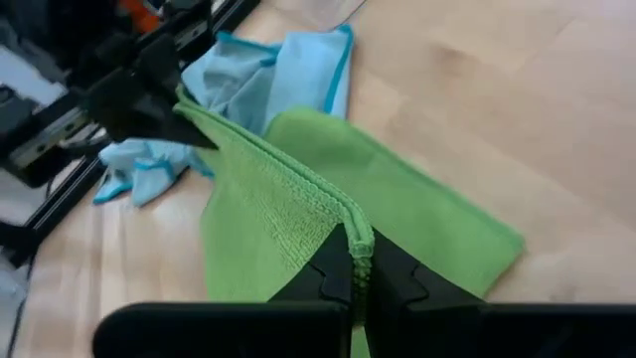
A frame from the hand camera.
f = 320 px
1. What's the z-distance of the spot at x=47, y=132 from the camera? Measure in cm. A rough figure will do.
That's 21 centimeters.
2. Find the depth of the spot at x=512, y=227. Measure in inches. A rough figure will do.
Roughly 6 inches.
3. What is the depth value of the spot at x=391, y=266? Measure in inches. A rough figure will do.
About 3 inches from the camera.
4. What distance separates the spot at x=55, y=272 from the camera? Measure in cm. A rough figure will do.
39 centimeters or so.
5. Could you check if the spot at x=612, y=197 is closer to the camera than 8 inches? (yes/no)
Yes.
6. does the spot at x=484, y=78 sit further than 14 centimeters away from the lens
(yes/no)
Yes.
